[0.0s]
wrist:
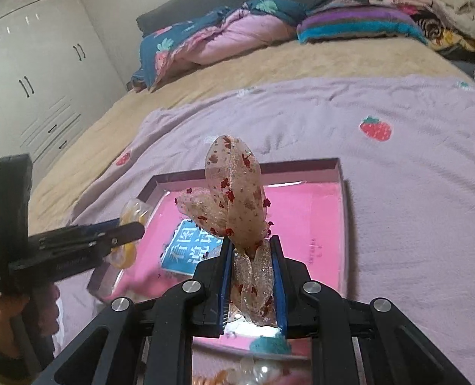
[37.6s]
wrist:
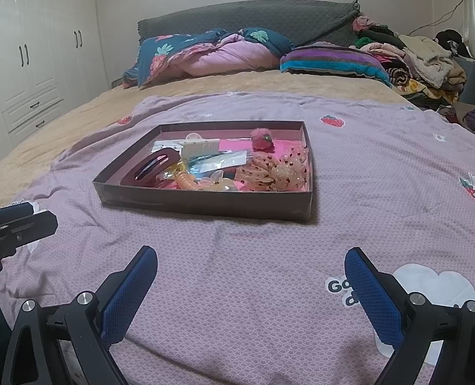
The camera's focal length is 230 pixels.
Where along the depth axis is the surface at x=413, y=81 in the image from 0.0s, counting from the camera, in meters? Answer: I'd say 0.388 metres.
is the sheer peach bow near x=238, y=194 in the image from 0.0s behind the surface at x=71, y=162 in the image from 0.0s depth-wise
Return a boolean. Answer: False
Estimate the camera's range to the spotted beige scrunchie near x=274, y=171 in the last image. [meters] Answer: It's roughly 0.281 metres from the lens.
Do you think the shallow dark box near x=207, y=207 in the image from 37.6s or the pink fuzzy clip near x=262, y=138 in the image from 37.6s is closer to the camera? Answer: The shallow dark box, I think.
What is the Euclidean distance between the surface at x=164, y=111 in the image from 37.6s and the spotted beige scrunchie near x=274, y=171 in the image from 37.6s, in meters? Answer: I'd say 0.521 metres.
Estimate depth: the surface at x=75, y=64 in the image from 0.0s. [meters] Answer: About 1.775 metres.
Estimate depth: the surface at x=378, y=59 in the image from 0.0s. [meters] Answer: I'd say 0.549 metres.
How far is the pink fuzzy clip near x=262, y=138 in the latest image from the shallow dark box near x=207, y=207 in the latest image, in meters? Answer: About 0.179 metres, straight-line.
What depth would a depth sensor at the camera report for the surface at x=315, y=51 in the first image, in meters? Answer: The camera is 0.759 metres from the surface at x=315, y=51 in the first image.
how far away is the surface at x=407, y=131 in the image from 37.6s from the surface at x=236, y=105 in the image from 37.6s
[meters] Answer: I'd say 0.455 metres.
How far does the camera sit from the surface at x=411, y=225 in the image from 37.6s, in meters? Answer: Close to 0.216 metres.
